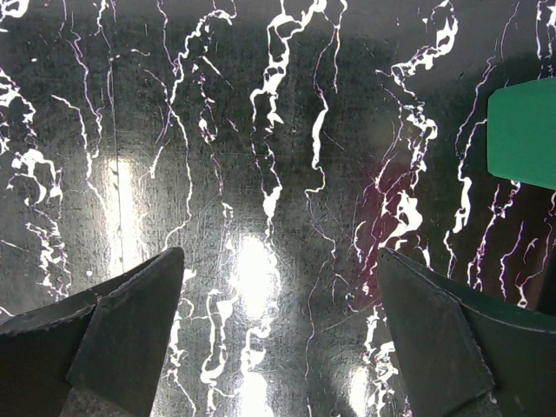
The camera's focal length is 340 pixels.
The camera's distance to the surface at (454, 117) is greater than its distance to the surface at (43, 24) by 4.9 cm.
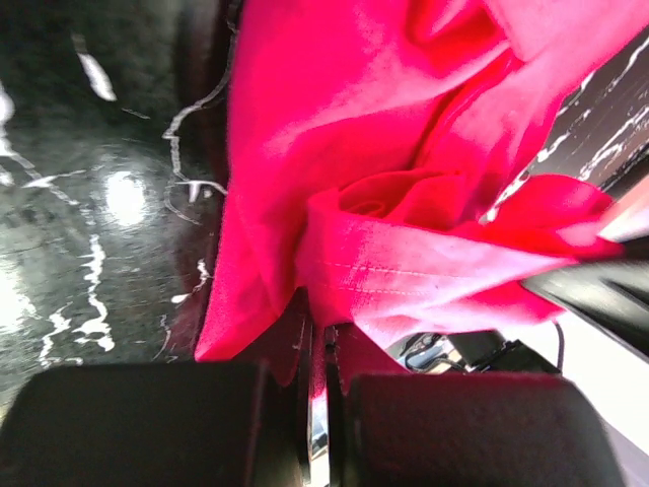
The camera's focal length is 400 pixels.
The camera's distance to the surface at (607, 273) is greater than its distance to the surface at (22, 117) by 11.0 cm.
